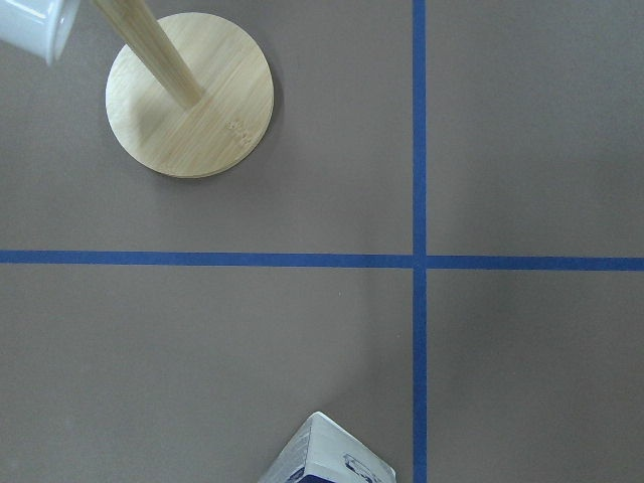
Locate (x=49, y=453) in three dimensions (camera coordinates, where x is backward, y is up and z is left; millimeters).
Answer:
(-356, -161, 209)

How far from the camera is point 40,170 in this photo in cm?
37.1

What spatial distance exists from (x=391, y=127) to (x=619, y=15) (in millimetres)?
201

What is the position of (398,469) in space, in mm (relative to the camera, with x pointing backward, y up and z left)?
(-348, -169, -57)

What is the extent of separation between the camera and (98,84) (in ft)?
1.23

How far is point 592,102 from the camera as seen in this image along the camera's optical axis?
362 mm

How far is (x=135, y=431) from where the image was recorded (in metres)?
0.36

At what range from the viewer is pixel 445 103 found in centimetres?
36.5

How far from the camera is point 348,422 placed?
35.2cm

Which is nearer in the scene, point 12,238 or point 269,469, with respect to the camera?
point 269,469

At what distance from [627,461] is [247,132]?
376 millimetres

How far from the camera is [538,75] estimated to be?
0.36m

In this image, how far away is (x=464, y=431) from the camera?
0.35 meters

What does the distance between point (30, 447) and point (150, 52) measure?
307 millimetres

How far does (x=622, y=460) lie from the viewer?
0.34 metres

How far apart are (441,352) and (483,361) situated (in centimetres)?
3.2

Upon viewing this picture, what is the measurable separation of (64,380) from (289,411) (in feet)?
0.57

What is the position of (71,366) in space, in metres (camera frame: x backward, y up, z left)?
(-0.360, -0.095, 0.193)

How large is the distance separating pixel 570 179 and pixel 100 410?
402 millimetres

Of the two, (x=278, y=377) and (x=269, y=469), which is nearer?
(x=269, y=469)

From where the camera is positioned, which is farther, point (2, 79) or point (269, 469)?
point (2, 79)
